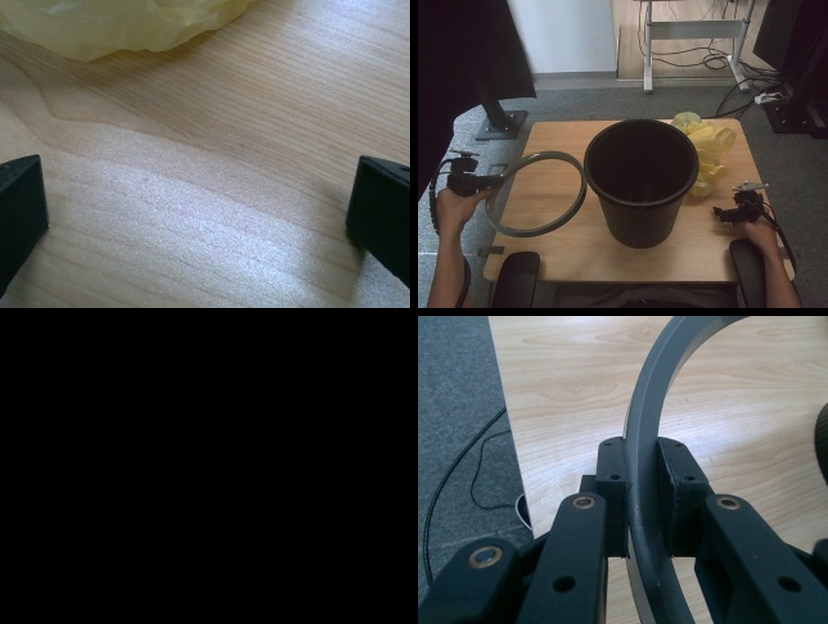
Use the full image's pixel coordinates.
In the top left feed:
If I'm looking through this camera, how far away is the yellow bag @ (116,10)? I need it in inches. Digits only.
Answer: 4
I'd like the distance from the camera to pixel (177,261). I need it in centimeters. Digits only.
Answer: 9
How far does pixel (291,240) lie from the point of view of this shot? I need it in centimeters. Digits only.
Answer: 10
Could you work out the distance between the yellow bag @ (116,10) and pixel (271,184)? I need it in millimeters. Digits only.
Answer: 74
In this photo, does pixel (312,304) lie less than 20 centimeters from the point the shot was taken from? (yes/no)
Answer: Yes.
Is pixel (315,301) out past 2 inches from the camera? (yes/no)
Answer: Yes.
